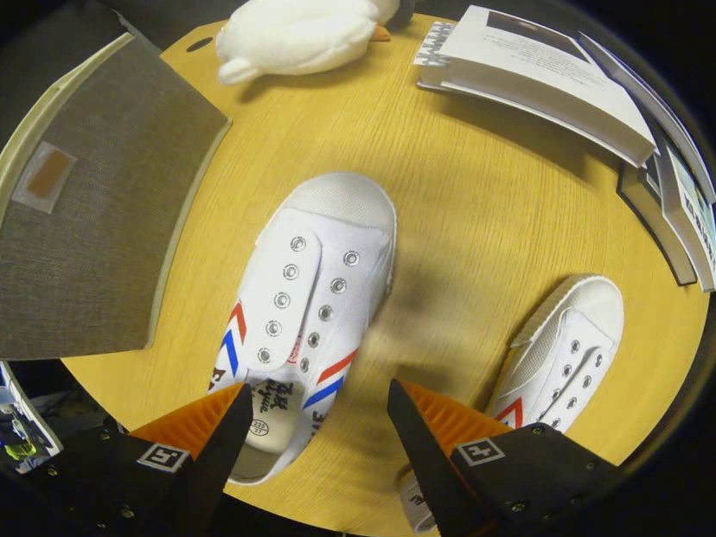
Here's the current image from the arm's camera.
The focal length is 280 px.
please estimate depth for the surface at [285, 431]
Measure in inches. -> 5.0 in
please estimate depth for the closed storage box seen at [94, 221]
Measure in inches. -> 4.9 in
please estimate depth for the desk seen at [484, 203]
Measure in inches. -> 8.0 in
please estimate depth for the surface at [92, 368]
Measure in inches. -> 8.5 in
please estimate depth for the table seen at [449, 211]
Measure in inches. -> 8.0 in
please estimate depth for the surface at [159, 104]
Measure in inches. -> 5.4 in
